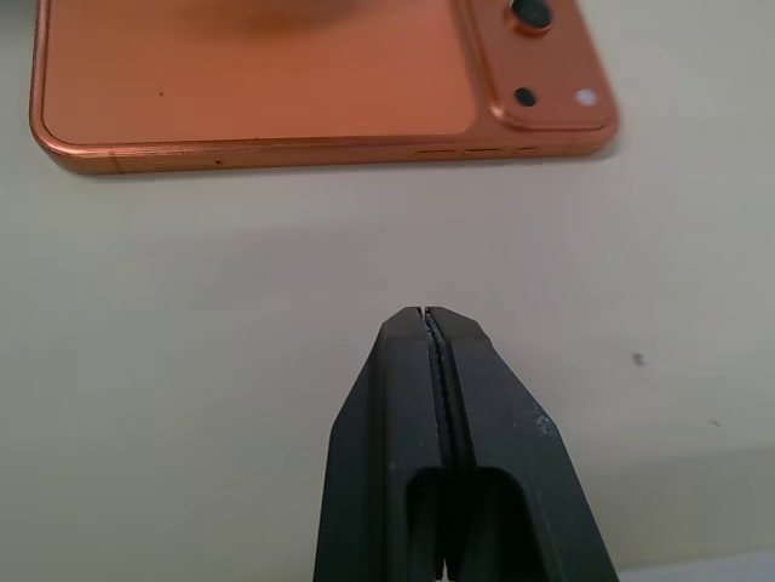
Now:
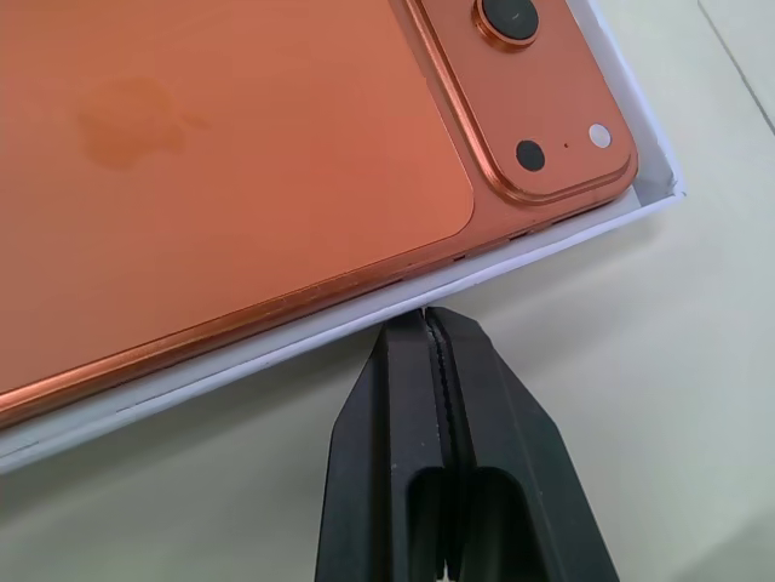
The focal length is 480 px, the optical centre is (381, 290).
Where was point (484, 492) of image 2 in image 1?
on the gripper
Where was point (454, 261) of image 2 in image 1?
moved
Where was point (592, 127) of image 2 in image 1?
moved
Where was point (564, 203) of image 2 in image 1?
moved
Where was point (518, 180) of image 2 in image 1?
moved
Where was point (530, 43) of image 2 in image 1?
moved
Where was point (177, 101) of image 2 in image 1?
out of view
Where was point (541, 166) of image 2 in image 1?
moved
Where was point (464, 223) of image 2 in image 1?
moved
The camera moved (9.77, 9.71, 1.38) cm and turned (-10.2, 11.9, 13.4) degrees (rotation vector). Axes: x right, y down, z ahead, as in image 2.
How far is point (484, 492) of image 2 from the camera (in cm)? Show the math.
Same point in image 1: it moves with the camera, so can't triangulate
Depth by eye ~ 5.8 cm
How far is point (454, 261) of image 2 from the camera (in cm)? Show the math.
Same point in image 1: it moved, so can't triangulate
Depth by eye ~ 9.4 cm
